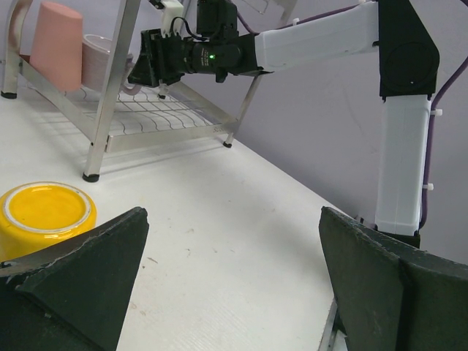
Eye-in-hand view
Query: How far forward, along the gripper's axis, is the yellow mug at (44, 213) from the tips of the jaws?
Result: Roughly 57 mm ahead of the tips.
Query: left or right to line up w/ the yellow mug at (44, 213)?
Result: The answer is left.
